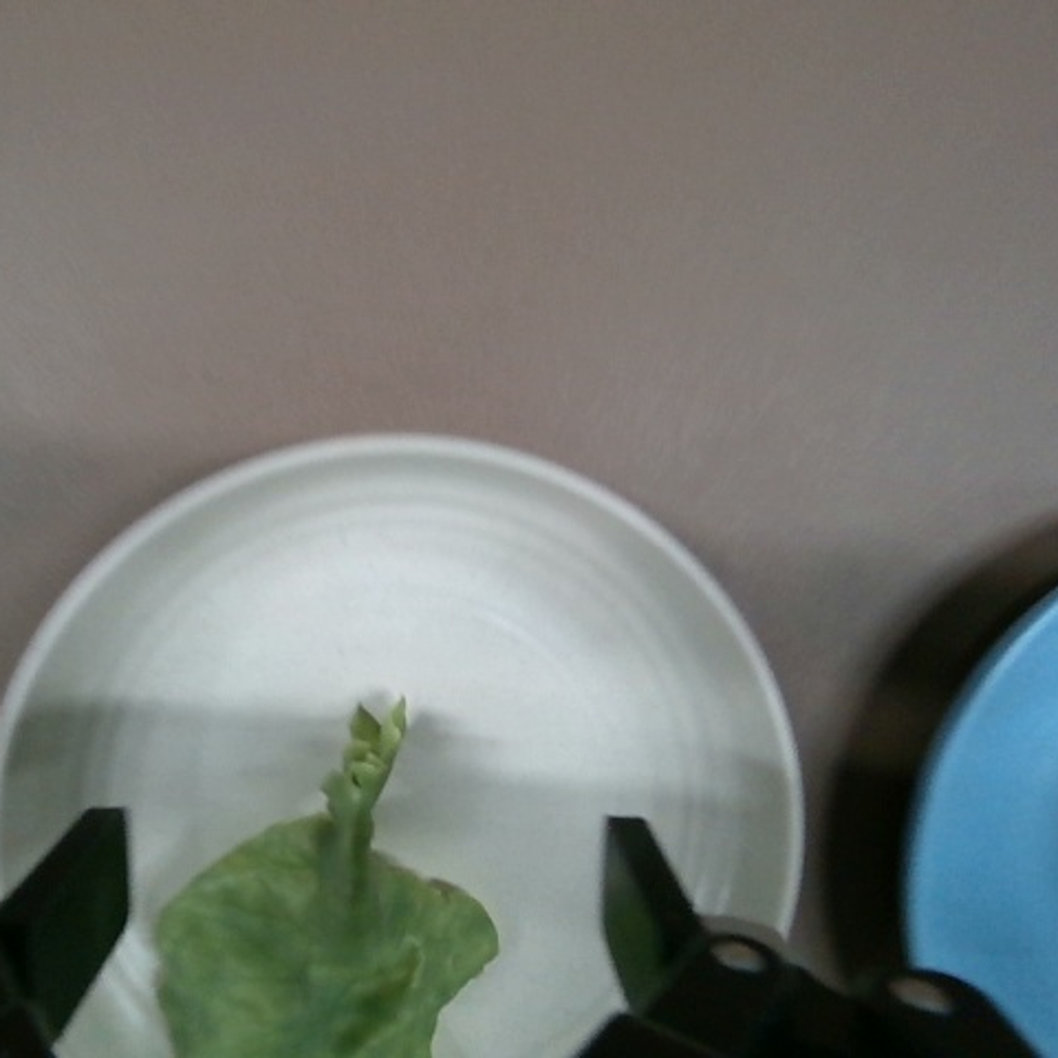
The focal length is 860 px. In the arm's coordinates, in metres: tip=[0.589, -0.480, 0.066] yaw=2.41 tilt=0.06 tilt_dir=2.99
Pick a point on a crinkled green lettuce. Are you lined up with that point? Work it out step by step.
Crinkled green lettuce: pixel (305, 948)
Where the gripper would land: (370, 772)
Gap right in the picture ≈ -0.014 m
Gap up in the picture ≈ -0.032 m
Picture right, in the arm's axes = (cos(yaw), sin(yaw)) = (cos(2.41), sin(2.41)) = (-0.744, 0.668)
Picture up, in the arm's axes = (-sin(yaw), cos(yaw)) = (-0.668, -0.744)
Move = gap right * picture right + gap up * picture up = -0.014 * (-0.744, 0.668) + (-0.032) * (-0.668, -0.744) = (0.032, 0.014) m
Goal = tip + move = (0.589, -0.480) + (0.032, 0.014) = (0.621, -0.466) m
Distance to move = sqrt(0.032^2 + 0.014^2) = 0.035 m
Lined up (within 0.02 m)? 0.035 >= 0.02, so no
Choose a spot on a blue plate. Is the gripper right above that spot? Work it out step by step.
Blue plate: pixel (1015, 843)
Where the gripper would land: (370, 772)
Gap right in the picture ≈ 0.173 m
Gap up in the picture ≈ -0.026 m
Picture right, in the arm's axes = (cos(yaw), sin(yaw)) = (cos(2.41), sin(2.41)) = (-0.744, 0.668)
Picture up, in the arm's axes = (-sin(yaw), cos(yaw)) = (-0.668, -0.744)
Move = gap right * picture right + gap up * picture up = 0.173 * (-0.744, 0.668) + (-0.026) * (-0.668, -0.744) = (-0.111, 0.135) m
Goal = tip + move = (0.589, -0.480) + (-0.111, 0.135) = (0.478, -0.345) m
Distance to move = sqrt((-0.111)^2 + 0.135^2) = 0.175 m
Lined up (within 0.02 m)? 0.175 >= 0.02, so no
